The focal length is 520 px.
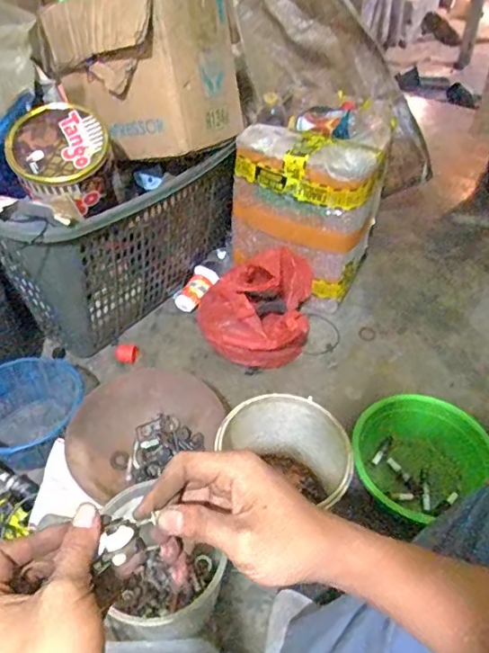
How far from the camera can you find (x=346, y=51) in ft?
3.615

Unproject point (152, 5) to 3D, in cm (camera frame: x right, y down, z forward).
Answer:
(-13.3, -46.3, 75.6)

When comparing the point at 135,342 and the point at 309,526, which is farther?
the point at 135,342

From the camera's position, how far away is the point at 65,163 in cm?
74.4

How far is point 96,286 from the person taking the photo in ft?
2.959

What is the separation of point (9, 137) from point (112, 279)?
0.913 ft

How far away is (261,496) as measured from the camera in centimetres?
34.2

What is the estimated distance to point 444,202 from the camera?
1459mm

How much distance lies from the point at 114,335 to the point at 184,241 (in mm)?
231

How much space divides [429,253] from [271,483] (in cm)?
105.9

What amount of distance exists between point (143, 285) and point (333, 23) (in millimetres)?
667

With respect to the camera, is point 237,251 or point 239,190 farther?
point 237,251

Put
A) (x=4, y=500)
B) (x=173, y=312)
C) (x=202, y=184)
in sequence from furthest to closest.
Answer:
1. (x=173, y=312)
2. (x=202, y=184)
3. (x=4, y=500)

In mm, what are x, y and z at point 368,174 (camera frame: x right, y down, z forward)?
(212, -261, 896)

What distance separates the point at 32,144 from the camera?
75.9 cm

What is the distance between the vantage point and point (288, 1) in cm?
109.0

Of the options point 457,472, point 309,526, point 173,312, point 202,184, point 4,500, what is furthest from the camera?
point 173,312

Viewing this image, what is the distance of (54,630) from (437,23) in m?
2.452

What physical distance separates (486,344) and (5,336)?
0.951m

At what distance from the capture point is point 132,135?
34.59 inches

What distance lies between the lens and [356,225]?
0.980m

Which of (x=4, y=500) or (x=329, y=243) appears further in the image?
(x=329, y=243)

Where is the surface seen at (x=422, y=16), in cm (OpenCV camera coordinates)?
(71.2, -124.3, 209.9)
